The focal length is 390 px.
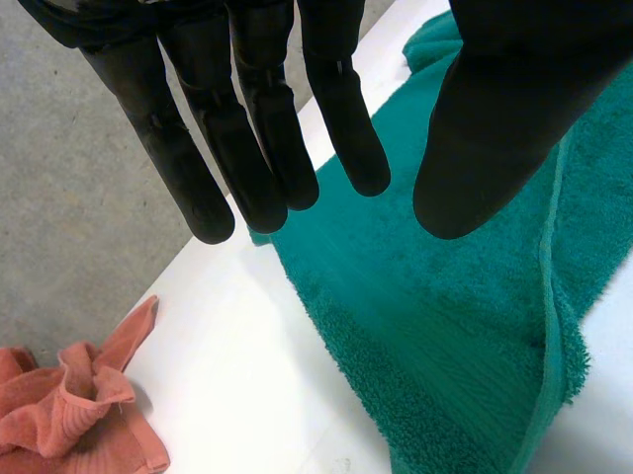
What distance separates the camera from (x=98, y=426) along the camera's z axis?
411 mm

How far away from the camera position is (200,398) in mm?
349

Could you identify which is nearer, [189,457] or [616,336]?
[616,336]

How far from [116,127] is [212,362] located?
45.3cm

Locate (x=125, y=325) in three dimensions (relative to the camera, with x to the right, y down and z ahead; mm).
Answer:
(-300, 133, 601)

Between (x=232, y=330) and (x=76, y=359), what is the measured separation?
278 millimetres

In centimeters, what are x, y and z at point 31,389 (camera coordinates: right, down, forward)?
(-38.2, 20.0, 51.3)

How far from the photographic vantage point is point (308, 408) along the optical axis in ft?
0.84

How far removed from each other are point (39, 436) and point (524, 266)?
47.1 cm

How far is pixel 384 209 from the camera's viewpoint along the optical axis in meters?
0.34

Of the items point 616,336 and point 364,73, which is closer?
point 616,336

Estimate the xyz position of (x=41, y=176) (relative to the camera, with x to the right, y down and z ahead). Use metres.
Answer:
(-0.422, -0.098, 0.588)

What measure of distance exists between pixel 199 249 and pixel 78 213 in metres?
0.20

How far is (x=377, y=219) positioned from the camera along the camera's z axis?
0.34 m

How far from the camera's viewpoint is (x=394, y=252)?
300mm

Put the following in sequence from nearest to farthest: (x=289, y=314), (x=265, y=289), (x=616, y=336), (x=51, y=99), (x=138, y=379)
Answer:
(x=616, y=336) → (x=289, y=314) → (x=265, y=289) → (x=138, y=379) → (x=51, y=99)

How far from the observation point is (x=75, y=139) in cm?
60.1

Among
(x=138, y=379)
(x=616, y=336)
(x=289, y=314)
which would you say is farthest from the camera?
(x=138, y=379)

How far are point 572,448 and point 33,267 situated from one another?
710 mm

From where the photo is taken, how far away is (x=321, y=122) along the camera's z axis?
0.62 metres

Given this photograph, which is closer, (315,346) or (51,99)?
(315,346)

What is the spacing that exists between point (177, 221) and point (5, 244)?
0.25 meters

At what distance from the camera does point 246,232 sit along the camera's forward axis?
1.740ft
